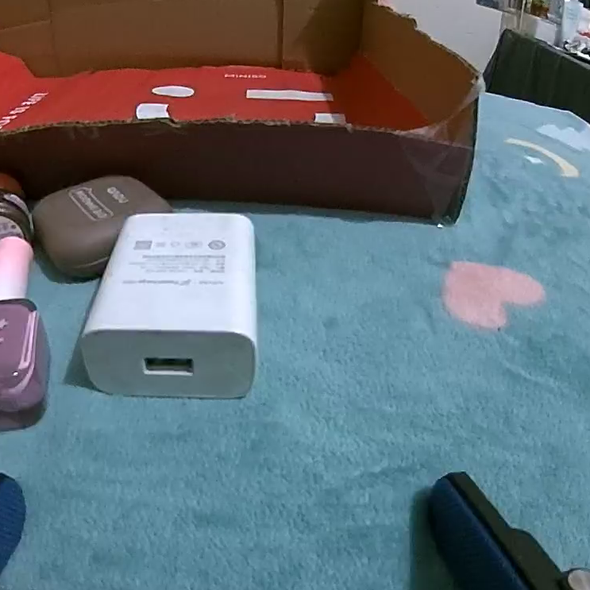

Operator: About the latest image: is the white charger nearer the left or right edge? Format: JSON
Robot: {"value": "left"}
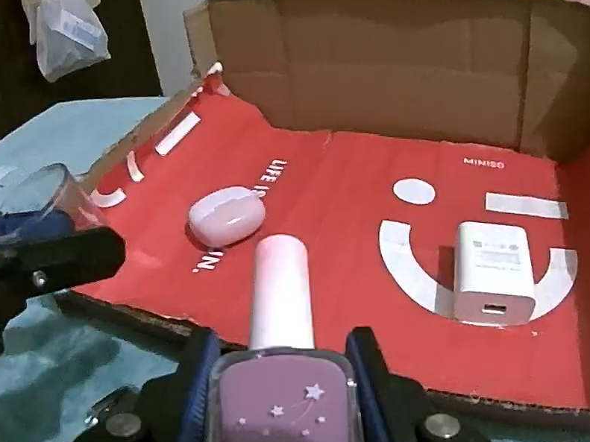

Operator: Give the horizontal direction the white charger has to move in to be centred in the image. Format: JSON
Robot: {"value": "left"}
